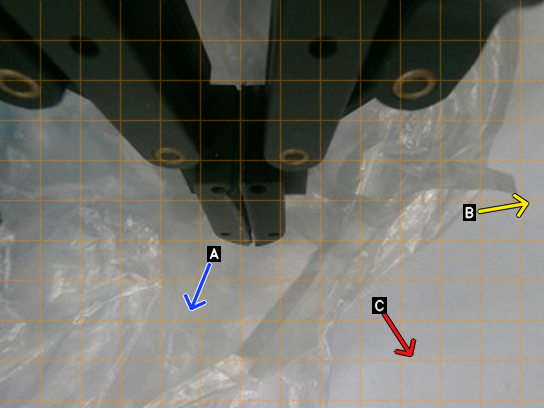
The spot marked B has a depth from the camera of 102mm.
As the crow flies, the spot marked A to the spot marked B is 115mm.
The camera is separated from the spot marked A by 139mm.
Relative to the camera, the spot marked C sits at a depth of 131mm.
